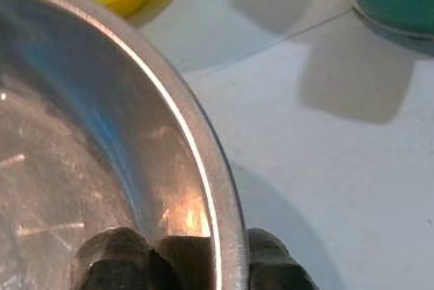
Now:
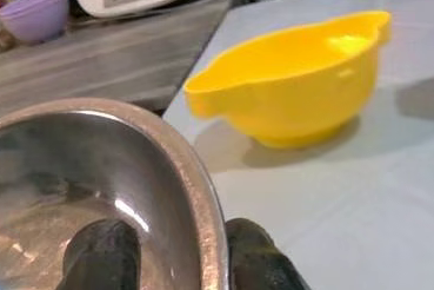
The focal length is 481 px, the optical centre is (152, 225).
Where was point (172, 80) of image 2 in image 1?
out of view
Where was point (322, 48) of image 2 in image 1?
out of view
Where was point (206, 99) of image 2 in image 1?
out of view
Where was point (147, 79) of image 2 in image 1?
out of view
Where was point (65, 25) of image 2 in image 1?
out of view
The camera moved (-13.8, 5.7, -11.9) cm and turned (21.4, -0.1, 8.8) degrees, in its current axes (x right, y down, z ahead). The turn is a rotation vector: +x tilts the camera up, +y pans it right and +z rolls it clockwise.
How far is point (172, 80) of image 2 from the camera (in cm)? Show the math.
In image 1: out of view, so can't triangulate
Estimated depth ≈ 50.4 cm
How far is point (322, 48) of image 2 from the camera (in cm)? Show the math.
In image 1: out of view, so can't triangulate
Estimated depth ≈ 32.6 cm
